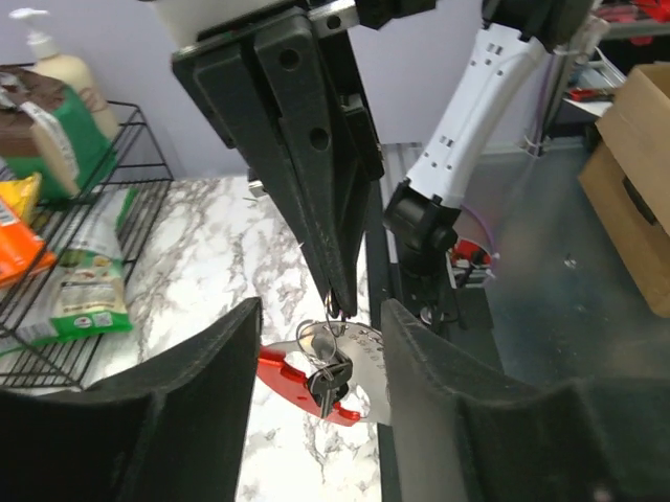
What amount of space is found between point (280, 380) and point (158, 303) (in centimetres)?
44.0

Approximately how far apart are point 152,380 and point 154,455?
1.8 centimetres

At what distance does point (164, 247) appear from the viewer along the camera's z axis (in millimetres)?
682

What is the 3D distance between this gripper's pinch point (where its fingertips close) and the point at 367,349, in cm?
5.9

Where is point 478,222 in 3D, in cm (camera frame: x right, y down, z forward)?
(22.9, -5.5, 66.5)

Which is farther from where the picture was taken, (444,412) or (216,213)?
(216,213)

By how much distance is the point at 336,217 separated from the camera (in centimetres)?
18.5

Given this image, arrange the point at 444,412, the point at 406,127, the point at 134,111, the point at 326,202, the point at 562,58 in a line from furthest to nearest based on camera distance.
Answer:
the point at 406,127, the point at 134,111, the point at 562,58, the point at 326,202, the point at 444,412

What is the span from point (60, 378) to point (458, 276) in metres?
0.556

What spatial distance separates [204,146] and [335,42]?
2.210ft

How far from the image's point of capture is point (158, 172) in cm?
79.5

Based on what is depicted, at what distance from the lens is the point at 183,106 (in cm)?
72.8

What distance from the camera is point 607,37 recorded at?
1060mm

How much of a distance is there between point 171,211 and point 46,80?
0.269 m

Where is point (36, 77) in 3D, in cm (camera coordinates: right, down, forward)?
(-39.2, -23.2, 52.7)

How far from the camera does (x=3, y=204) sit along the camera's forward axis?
1.529 feet

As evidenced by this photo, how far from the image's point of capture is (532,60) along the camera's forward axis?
16.39 inches

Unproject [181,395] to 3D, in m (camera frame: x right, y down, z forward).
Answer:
(-0.028, 0.025, 0.073)

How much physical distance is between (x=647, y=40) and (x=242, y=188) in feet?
3.714

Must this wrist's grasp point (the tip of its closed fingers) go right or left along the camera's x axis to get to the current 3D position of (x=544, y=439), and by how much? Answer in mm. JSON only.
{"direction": "right", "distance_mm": 26}

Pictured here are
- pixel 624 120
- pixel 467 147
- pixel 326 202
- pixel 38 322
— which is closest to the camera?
pixel 326 202

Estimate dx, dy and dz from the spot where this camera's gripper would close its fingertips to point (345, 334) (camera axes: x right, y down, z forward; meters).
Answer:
(0.010, 0.018, 0.046)

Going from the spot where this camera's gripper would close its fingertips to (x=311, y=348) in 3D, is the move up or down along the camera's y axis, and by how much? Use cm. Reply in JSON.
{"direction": "down", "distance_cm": 2.6}

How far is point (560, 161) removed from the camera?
0.747m

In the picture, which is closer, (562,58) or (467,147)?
(467,147)

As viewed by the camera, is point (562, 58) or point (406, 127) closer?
point (562, 58)

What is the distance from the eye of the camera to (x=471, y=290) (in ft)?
1.899
